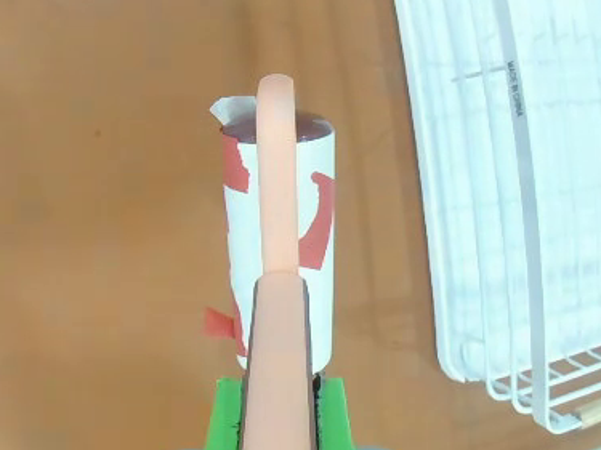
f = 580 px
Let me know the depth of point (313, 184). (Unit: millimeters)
176 millimeters
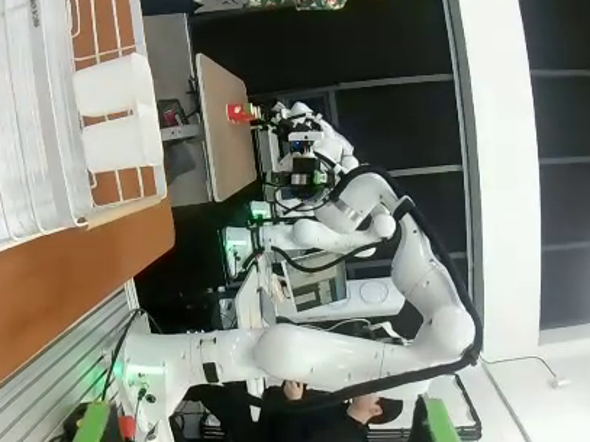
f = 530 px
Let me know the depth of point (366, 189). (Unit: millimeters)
1177 millimeters
